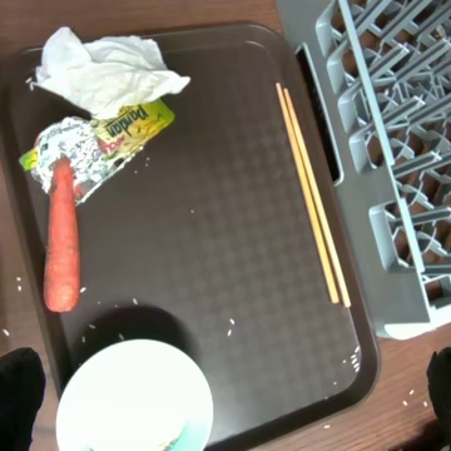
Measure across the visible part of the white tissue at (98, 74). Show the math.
Physical span ≈ 13.3 cm
Edges: (38, 66), (183, 86)
Apparent span = √((183 - 38)² + (86 - 66)²) = 146 px
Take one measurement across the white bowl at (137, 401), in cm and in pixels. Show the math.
Physical span ≈ 11.4 cm
Edges: (63, 395), (211, 395)
Apparent span = 211 - 63 = 148 px
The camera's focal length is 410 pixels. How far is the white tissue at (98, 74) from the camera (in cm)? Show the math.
Depth = focal length · physical span / apparent span = 410 · 13.3 / 146 = 37.3 cm
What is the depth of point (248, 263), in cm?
40.3
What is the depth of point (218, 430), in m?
0.377
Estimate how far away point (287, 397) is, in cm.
39.8
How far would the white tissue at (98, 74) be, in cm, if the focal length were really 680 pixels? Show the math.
Depth = focal length · physical span / apparent span = 680 · 13.3 / 146 = 61.9 cm
